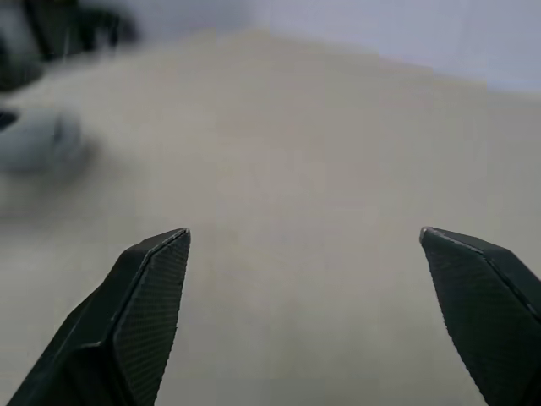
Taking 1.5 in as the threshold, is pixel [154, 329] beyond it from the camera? yes
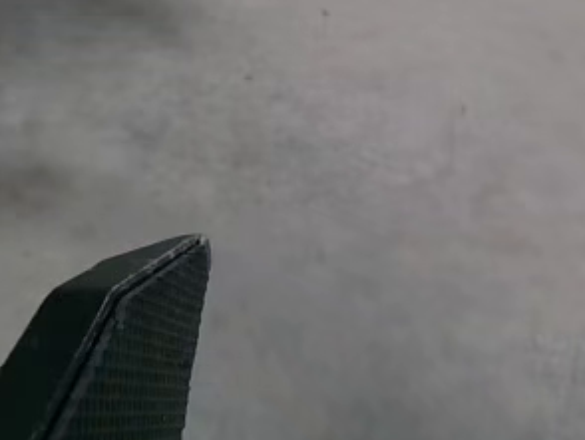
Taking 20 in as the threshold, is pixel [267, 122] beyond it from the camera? no
